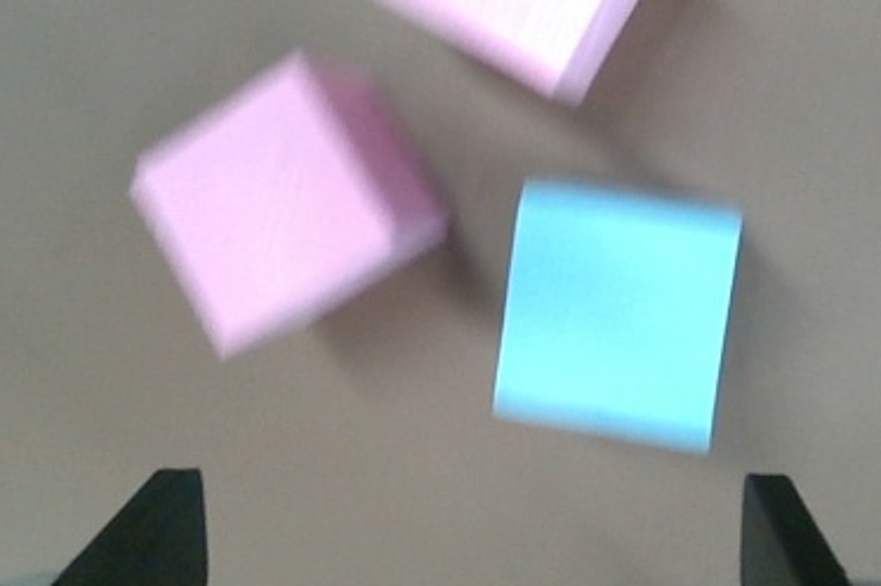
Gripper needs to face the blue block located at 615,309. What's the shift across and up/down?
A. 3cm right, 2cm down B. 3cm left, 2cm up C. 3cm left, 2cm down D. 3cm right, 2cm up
D
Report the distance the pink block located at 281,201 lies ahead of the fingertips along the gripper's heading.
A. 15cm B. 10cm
B
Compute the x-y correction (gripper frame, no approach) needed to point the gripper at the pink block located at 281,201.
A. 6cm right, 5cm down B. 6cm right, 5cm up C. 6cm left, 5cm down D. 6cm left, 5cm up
D
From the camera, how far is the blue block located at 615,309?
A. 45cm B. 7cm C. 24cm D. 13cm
C
